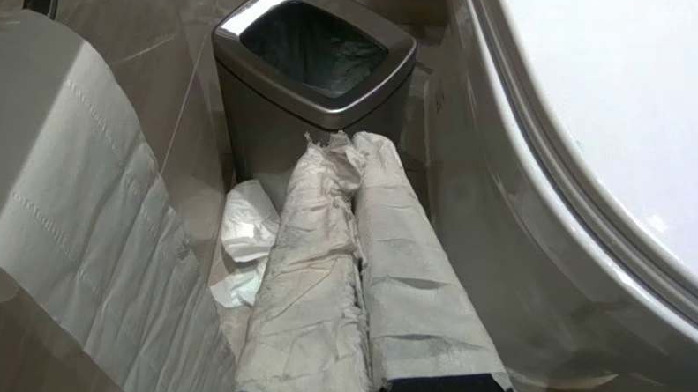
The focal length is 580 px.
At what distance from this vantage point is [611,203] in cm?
40.6

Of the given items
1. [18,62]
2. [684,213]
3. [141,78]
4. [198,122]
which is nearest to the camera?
[18,62]

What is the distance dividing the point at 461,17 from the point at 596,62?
16.2 centimetres

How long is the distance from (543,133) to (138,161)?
30.6 cm

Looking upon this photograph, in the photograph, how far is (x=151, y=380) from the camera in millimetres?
343

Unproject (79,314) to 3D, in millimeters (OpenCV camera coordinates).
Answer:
(-123, 54, 251)

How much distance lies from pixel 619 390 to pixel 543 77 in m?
0.499

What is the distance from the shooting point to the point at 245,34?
0.732m

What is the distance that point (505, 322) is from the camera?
622mm

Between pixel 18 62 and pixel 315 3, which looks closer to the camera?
pixel 18 62

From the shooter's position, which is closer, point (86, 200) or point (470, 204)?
point (86, 200)

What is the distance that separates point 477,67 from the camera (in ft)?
1.788

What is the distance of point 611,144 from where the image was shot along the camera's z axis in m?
0.428

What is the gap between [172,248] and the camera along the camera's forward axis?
35.2cm

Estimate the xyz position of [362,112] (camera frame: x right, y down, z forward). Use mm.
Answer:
(15, -99, 671)

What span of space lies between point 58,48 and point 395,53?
0.520 meters

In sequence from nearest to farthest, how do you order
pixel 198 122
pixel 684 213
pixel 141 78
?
pixel 684 213
pixel 141 78
pixel 198 122

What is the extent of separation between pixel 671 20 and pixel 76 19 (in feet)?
1.581

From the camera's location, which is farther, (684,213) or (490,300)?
(490,300)

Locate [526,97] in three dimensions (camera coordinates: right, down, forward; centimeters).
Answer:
(14.1, -8.0, 47.5)

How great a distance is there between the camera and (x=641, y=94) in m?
0.456

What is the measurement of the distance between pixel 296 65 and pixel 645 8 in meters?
0.455

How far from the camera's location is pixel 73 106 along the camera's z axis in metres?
0.235
